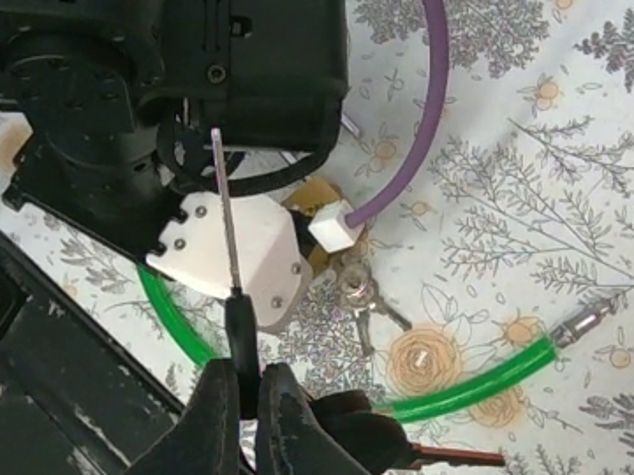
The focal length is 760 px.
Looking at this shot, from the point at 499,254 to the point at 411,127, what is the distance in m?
0.093

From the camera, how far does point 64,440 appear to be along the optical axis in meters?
0.483

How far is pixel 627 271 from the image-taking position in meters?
0.391

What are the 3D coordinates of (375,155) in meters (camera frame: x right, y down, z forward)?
(0.034, -0.048, 0.459)

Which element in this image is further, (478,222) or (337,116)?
(478,222)

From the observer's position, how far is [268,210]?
1.223ft

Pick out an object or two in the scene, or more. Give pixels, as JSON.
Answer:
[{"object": "key", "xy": [229, 229]}]

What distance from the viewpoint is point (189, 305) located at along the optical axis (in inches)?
18.85

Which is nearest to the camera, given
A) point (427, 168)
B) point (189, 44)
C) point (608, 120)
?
point (189, 44)

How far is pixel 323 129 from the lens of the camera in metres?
0.302

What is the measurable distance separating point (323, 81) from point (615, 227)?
0.198 metres

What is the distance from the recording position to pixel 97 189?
33.3 centimetres

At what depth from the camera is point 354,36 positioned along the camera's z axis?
1.599ft

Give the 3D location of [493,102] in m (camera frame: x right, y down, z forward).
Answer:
(0.098, -0.075, 0.441)

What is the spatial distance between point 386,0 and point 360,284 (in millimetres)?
180

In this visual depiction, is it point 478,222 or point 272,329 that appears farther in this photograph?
point 478,222

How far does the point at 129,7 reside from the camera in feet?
0.707

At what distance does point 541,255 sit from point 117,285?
270mm
